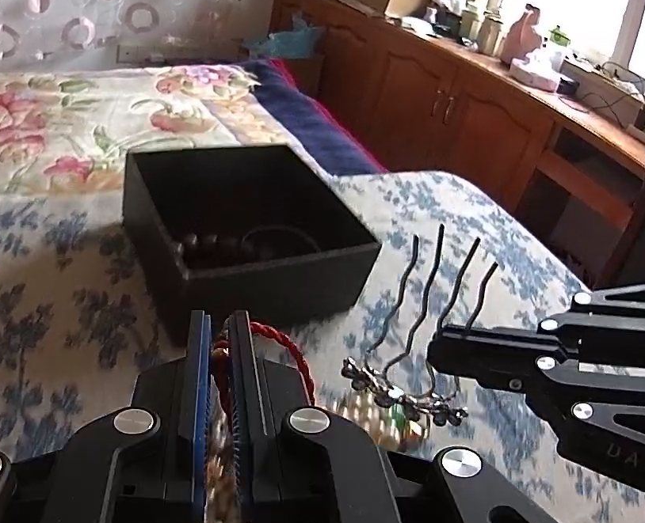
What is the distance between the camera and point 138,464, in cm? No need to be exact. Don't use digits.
Seven centimetres
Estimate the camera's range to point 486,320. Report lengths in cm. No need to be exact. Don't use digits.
Thirty-six centimetres
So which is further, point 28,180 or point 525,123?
Point 525,123
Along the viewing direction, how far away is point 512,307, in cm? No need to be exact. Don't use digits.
Thirty-eight centimetres
